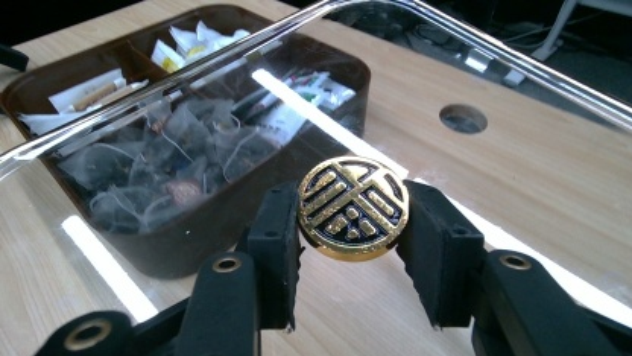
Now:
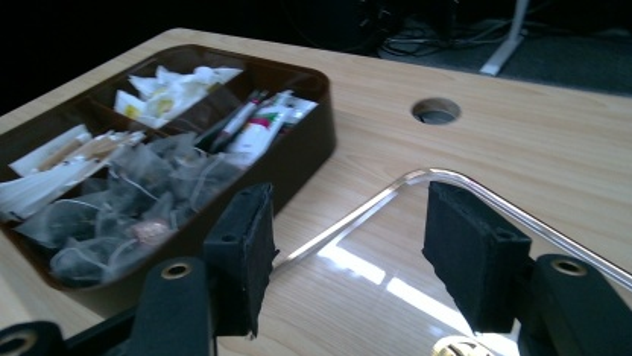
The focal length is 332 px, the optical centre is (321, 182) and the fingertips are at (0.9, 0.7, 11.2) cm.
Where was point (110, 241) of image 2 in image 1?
[144, 192]
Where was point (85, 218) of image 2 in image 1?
[120, 165]
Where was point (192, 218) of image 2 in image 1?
[224, 187]
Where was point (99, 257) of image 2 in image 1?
[134, 207]
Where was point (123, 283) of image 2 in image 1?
[157, 236]
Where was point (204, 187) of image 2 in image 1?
[236, 157]
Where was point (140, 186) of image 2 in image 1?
[178, 146]
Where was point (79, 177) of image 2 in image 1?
[118, 124]
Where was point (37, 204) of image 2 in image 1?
[75, 143]
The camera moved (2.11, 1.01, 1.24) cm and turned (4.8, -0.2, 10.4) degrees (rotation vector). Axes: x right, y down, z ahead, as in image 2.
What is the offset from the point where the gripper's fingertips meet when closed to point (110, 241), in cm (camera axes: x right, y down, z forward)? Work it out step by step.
Same point in image 1: (144, 192)
Lens distortion: small
Corrected for the turn = (144, 192) rotated by (-4.8, 0.2, -10.4) degrees = (151, 252)
Parallax in x = 151 - 110 = 41 px
Pixels from centre = 151 - 321 = -170 px
Depth = (focal length * move right - pixels from centre * move ahead) / parallax = (332 * 2.11 - (-170) * 1.24) / 41 = (700.52 - (-210.8)) / 41 = 911.32 / 41 = 22.2 cm
Right of the camera ≈ -14.3 cm
Down from the camera ≈ 4.0 cm
From the fingertips = (right, down, depth) - fingertips = (-14.3, 4.0, 22.2) - (0.9, 0.7, 11.2) = (-15.2, 3.3, 11.0) cm
Between the fingers? no
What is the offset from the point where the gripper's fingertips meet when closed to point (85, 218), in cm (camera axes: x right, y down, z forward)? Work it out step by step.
Same point in image 1: (120, 165)
Lens distortion: small
Corrected for the turn = (120, 165) rotated by (-4.8, 0.2, -10.4) degrees = (124, 229)
Parallax in x = 124 - 85 = 39 px
Pixels from centre = 124 - 321 = -197 px
Depth = (focal length * move right - pixels from centre * move ahead) / parallax = (332 * 2.11 - (-197) * 1.24) / 39 = (700.52 - (-244.28)) / 39 = 944.8 / 39 = 24.2 cm
Right of the camera ≈ -17.4 cm
Down from the camera ≈ 2.7 cm
From the fingertips = (right, down, depth) - fingertips = (-17.4, 2.7, 24.2) - (0.9, 0.7, 11.2) = (-18.3, 2.0, 13.0) cm
Between the fingers? no
